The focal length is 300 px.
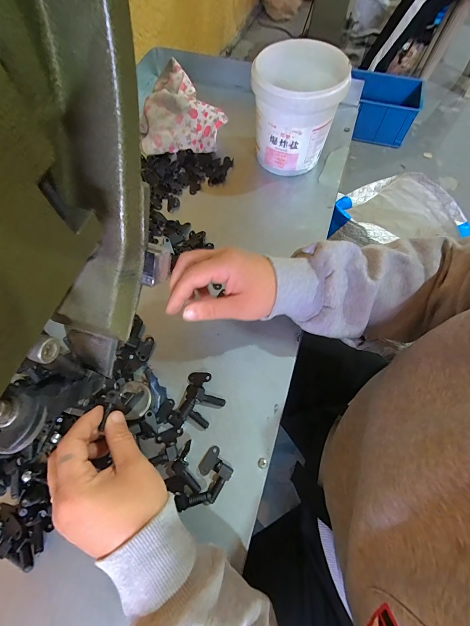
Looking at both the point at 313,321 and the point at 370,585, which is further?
the point at 313,321

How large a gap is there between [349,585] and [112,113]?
0.36m

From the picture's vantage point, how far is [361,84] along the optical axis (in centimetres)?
51.3

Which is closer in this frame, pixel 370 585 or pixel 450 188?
pixel 370 585

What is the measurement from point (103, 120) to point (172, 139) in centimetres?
40.4

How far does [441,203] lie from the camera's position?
796 mm

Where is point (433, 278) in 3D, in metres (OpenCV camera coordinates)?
(0.207, -0.036, 0.313)

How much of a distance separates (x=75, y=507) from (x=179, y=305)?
0.17 metres

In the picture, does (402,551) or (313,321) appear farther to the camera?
(313,321)

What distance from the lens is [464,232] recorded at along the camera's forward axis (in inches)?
31.32

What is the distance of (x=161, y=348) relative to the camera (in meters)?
0.35

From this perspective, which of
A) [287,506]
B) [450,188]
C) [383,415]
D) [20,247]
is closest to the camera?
[20,247]

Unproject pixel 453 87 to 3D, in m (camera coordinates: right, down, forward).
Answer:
(1.461, -1.506, 2.037)

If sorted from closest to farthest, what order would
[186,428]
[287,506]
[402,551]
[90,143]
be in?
1. [90,143]
2. [402,551]
3. [186,428]
4. [287,506]

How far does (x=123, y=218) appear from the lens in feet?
0.47

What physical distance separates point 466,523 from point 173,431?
245 mm

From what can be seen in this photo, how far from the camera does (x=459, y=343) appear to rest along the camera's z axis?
0.804 ft

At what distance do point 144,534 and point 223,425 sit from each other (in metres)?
0.13

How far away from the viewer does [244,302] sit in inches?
10.99

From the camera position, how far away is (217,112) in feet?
1.49

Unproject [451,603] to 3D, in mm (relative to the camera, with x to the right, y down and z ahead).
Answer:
(127, 172, 172)

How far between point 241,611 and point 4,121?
293 millimetres

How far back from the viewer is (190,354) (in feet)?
1.14
